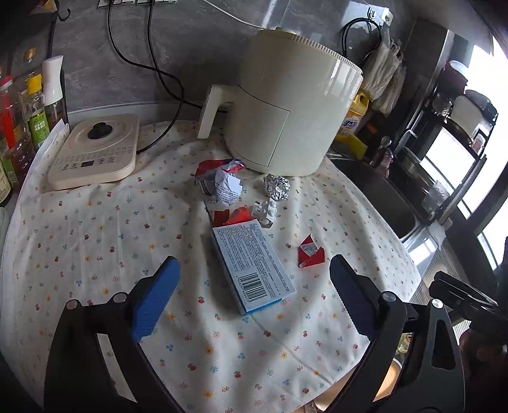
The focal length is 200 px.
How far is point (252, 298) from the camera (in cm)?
17.6
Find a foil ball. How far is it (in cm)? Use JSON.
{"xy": [277, 187], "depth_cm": 30.6}
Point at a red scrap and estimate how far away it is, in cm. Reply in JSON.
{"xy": [235, 216], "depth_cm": 23.3}
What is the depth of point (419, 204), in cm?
50.3
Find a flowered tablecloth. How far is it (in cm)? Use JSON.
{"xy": [95, 229], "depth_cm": 18.7}
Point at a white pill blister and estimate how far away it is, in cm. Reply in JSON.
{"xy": [266, 210], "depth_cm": 26.8}
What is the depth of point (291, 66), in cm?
22.4
